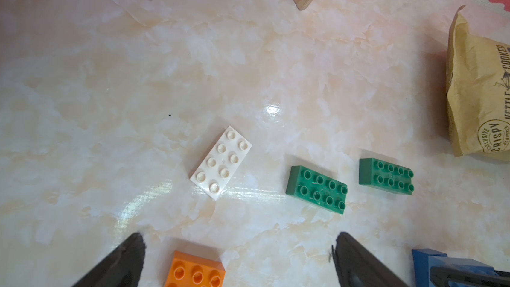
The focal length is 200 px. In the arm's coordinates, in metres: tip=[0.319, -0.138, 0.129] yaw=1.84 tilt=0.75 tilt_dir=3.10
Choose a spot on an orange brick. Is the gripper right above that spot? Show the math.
Orange brick: pixel (193, 281)
Going straight down, the gripper lands at: (210, 209)
Gap right in the picture: about -0.014 m
Gap up in the picture: about -0.052 m
Picture right, in the arm's axes = (cos(yaw), sin(yaw)) = (cos(1.84), sin(1.84)) = (-0.266, 0.964)
Picture up, in the arm's axes = (-sin(yaw), cos(yaw)) = (-0.964, -0.266)
Move = gap right * picture right + gap up * picture up = -0.014 * (-0.266, 0.964) + (-0.052) * (-0.964, -0.266) = (0.054, 0.000) m
Target = tip + move = (0.319, -0.138) + (0.054, 0.000) = (0.373, -0.138) m
Length of the move = sqrt(0.054^2 + 0.000^2) = 0.054 m
Lined up (within 0.02 m)? 0.054 >= 0.02, so no
